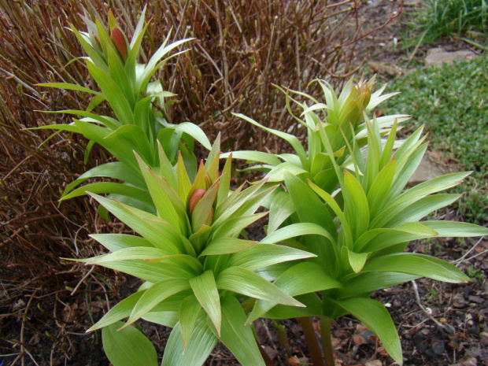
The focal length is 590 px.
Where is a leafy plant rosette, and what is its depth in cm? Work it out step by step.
Position in the image: (127, 112)
Opposite edges: (110, 12), (138, 206)
Apparent span = √((138 − 110)² + (206 − 12)²) = 196 px
Actual span ≈ 31.6 cm
Distance from the camera = focal length × actual span ÷ apparent span = 590 × 31.6 ÷ 196 = 95.1 cm
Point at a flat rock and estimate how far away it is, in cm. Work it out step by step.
Position in the image: (446, 56)
Opposite edges: (425, 58), (475, 53)
Apparent span = √((475 − 425)² + (58 − 53)²) = 50 px
Actual span ≈ 18.7 cm
Distance from the camera = focal length × actual span ÷ apparent span = 590 × 18.7 ÷ 50 = 220.7 cm
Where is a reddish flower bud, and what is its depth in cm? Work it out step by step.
Position in the image: (119, 42)
Opposite edges: (114, 28), (125, 59)
Apparent span = √((125 − 114)² + (59 − 28)²) = 33 px
Actual span ≈ 5.0 cm
Distance from the camera = focal length × actual span ÷ apparent span = 590 × 5.0 ÷ 33 = 89.4 cm
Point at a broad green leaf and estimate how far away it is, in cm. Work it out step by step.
Position in the image: (416, 267)
Opposite edges: (368, 260), (468, 277)
Apparent span = √((468 − 368)² + (277 − 260)²) = 101 px
Actual span ≈ 14.0 cm
Distance from the camera = focal length × actual span ÷ apparent span = 590 × 14.0 ÷ 101 = 81.8 cm
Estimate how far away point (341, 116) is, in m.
0.951
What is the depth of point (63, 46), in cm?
115.1
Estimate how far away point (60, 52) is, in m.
1.154
